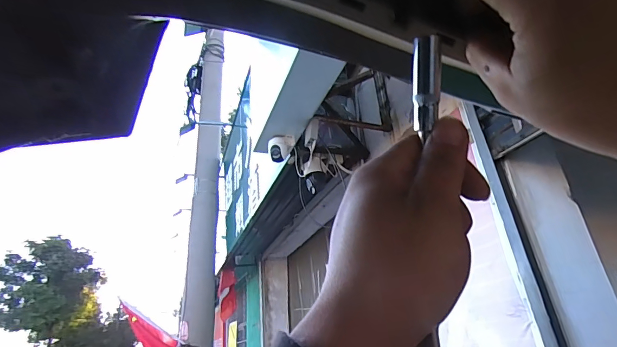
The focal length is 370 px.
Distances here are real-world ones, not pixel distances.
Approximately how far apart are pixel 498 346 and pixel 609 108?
1426mm

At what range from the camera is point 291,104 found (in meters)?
1.857

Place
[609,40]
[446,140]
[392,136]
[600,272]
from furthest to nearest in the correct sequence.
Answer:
[392,136], [600,272], [446,140], [609,40]

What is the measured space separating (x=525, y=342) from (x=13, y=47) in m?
1.480

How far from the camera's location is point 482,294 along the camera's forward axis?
4.480 feet

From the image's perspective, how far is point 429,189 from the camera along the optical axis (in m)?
0.170

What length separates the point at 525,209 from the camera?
4.061ft

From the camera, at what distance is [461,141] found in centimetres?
19.5

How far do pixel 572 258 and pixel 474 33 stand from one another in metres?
1.295

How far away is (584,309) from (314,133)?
121.3cm

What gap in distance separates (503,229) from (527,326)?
1.049ft

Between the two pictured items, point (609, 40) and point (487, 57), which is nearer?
point (609, 40)

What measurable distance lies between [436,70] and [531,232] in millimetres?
1239

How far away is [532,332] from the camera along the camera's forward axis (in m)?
1.188

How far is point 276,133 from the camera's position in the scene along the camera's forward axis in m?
1.912

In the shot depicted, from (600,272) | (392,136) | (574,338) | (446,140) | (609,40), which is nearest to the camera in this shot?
(609,40)

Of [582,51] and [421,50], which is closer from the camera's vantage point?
[582,51]

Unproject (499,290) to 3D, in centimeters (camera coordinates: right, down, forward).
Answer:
(67.7, 41.5, 131.1)

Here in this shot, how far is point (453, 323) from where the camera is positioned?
148.4cm

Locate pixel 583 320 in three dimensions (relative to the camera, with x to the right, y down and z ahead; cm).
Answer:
(83.1, 44.3, 111.6)

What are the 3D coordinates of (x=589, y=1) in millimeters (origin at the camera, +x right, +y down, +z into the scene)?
(108, -67, 143)

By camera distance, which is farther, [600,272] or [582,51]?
[600,272]

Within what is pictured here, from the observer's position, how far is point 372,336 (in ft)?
0.508
